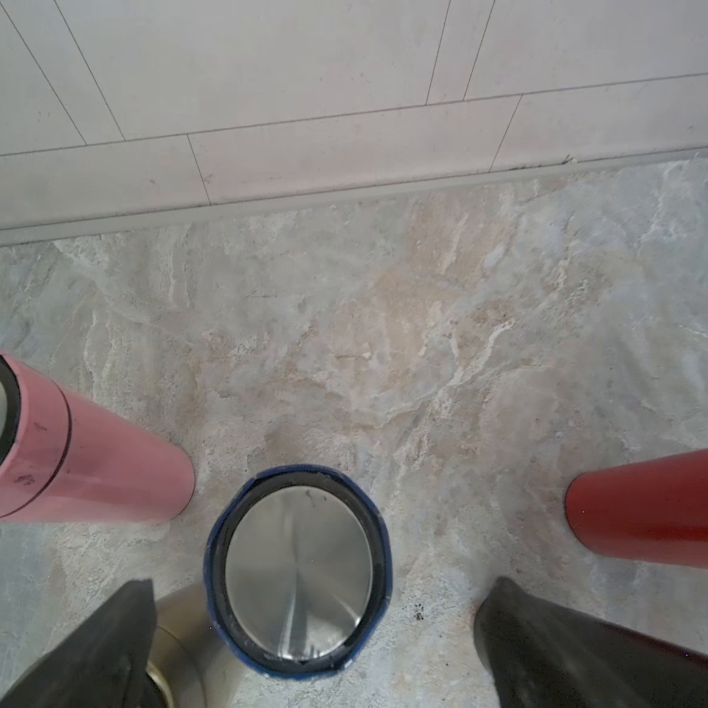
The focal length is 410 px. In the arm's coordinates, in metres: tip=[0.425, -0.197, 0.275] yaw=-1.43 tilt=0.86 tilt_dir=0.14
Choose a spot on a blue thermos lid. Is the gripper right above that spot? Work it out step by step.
Blue thermos lid: pixel (298, 566)
Where the gripper would land: (318, 576)
Offset right in the image ≈ -0.007 m
Offset up in the image ≈ 0.003 m
Image right, in the arm's axes = (cos(yaw), sin(yaw)) = (cos(-1.43), sin(-1.43)) = (0.140, -0.990)
Image up, in the arm's axes = (-sin(yaw), cos(yaw)) = (0.990, 0.140)
Move = offset right * image right + offset up * image up = -0.007 * (0.140, -0.990) + 0.003 * (0.990, 0.140) = (0.002, 0.007) m
New position = tip + move = (0.425, -0.197) + (0.002, 0.007) = (0.427, -0.190) m
Length of the move = sqrt(0.002^2 + 0.007^2) = 0.007 m
Lined up (within 0.02 m)? 0.007 < 0.02, so yes
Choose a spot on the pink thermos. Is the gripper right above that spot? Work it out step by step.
Pink thermos: pixel (29, 446)
Where the gripper would land: (318, 576)
Offset right in the image ≈ -0.112 m
Offset up in the image ≈ 0.042 m
Image right, in the arm's axes = (cos(yaw), sin(yaw)) = (cos(-1.43), sin(-1.43)) = (0.140, -0.990)
Image up, in the arm's axes = (-sin(yaw), cos(yaw)) = (0.990, 0.140)
Move = offset right * image right + offset up * image up = -0.112 * (0.140, -0.990) + 0.042 * (0.990, 0.140) = (0.026, 0.117) m
New position = tip + move = (0.425, -0.197) + (0.026, 0.117) = (0.451, -0.080) m
Length of the move = sqrt(0.026^2 + 0.117^2) = 0.120 m
Lined up (within 0.02 m)? 0.120 >= 0.02, so no
